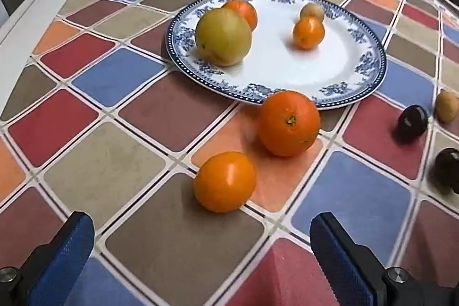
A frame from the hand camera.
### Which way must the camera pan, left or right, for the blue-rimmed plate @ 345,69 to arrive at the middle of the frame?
right

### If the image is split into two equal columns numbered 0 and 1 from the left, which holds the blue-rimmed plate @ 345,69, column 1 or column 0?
column 1

